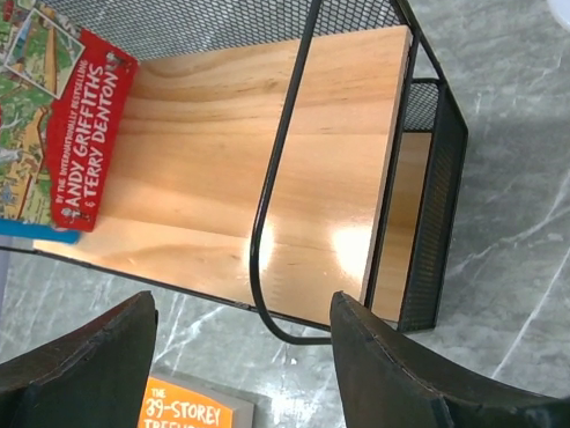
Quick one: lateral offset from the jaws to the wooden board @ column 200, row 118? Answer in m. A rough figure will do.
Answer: Close to 0.03 m left.
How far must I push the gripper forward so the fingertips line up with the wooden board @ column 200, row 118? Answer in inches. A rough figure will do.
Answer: Roughly 6 in.
